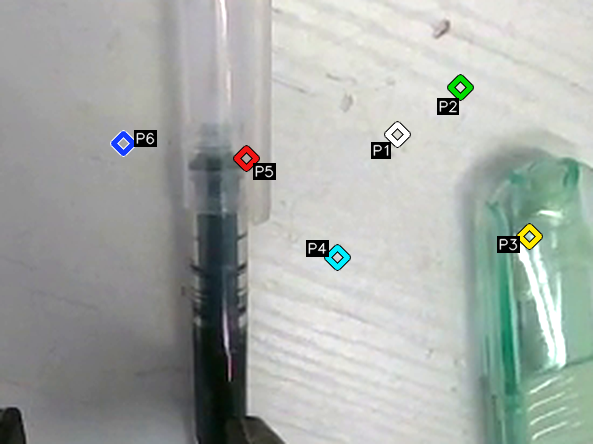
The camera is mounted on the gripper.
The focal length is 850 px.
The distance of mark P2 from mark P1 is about 1.3 cm.
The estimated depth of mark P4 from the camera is 15.5 cm.
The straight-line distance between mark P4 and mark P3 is 3.2 cm.
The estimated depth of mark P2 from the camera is 15.2 cm.
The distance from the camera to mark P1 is 15.2 cm.
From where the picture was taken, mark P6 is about 14.0 cm away.
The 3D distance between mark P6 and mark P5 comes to 2.1 cm.
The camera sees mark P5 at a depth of 14.6 cm.
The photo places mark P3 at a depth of 15.2 cm.
